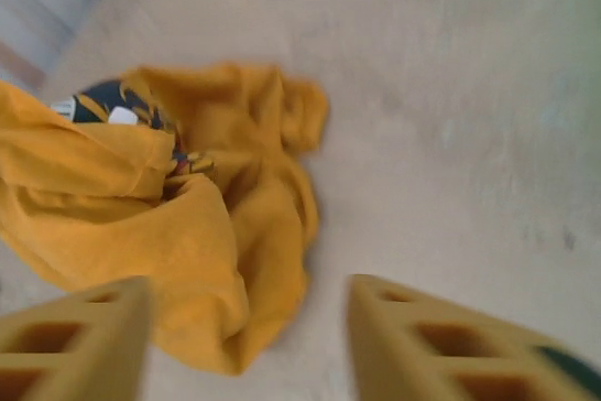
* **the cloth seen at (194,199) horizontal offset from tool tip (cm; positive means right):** -3.6
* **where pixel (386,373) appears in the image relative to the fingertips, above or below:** below
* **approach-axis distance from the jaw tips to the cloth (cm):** 16.0
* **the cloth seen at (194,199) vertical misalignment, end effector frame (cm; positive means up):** -8.6
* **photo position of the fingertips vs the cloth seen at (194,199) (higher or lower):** lower
